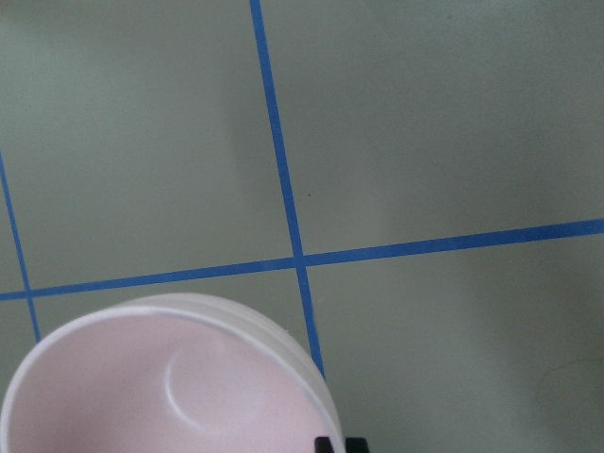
Question: distance pixel <479, 435> and pixel <69, 255>
[a] 470mm [b] 325mm [c] 680mm [d] 984mm
Answer: [a]

Question: Is the distance from the camera to pixel <204, 352> smaller than the distance from the camera to pixel <573, 91>?
[a] Yes [b] No
Answer: [a]

Question: Find the depth of pixel <25, 95>.
[a] 517mm [b] 272mm
Answer: [a]

